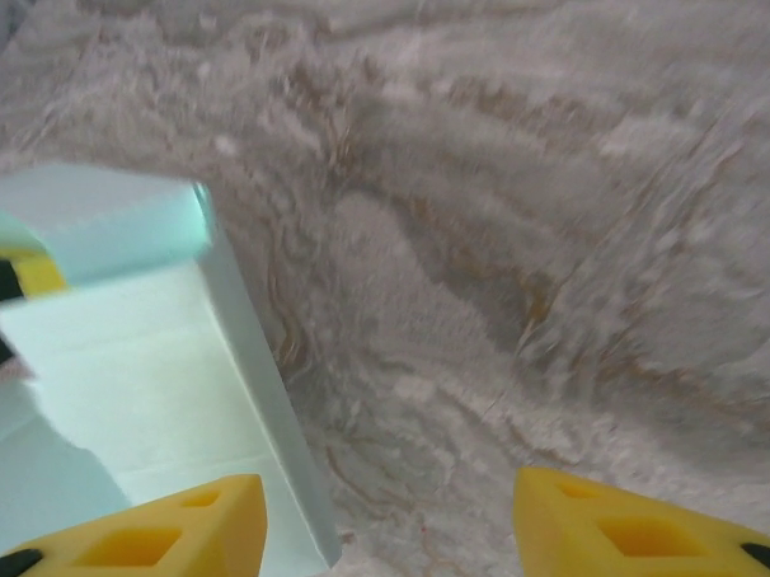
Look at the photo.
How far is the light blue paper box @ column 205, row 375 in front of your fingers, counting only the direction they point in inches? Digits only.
0.8
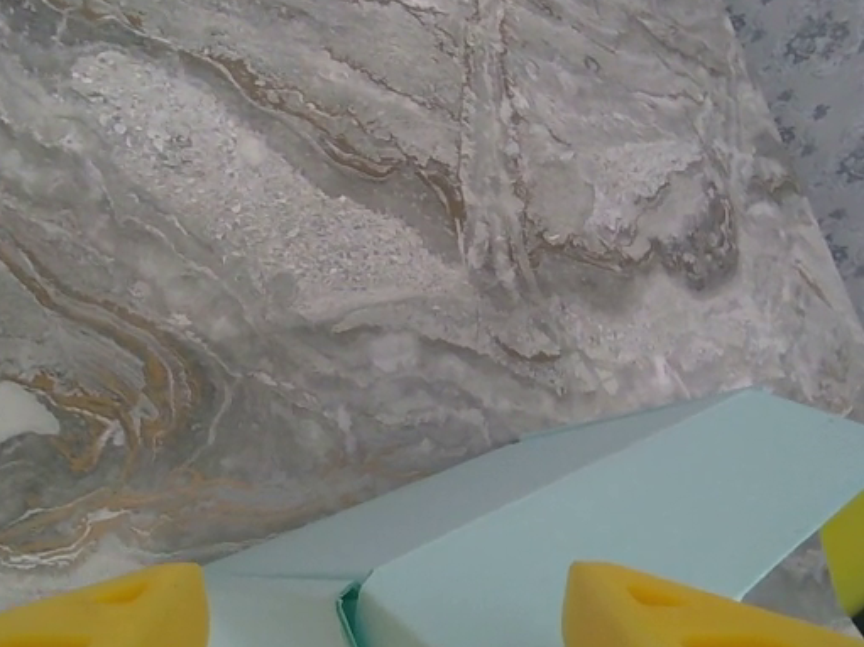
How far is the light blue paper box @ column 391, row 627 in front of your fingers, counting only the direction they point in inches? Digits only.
0.3
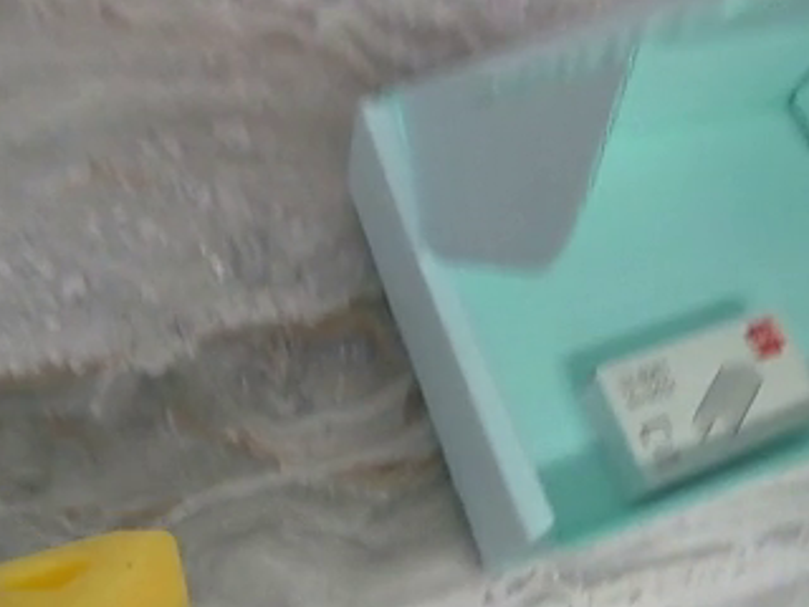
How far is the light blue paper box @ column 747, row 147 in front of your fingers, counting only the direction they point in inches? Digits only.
8.2
